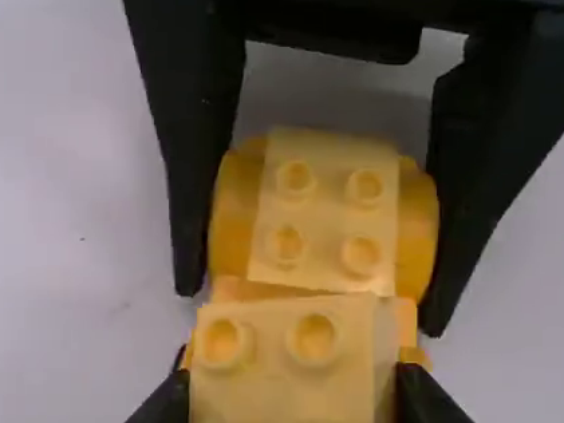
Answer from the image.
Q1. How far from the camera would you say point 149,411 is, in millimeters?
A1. 75mm

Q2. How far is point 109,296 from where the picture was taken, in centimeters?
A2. 15.0cm

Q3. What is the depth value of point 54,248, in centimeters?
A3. 15.6cm

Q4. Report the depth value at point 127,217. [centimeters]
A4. 16.0cm

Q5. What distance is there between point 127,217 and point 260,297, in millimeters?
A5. 65mm

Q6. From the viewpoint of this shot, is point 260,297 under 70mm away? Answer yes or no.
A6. no

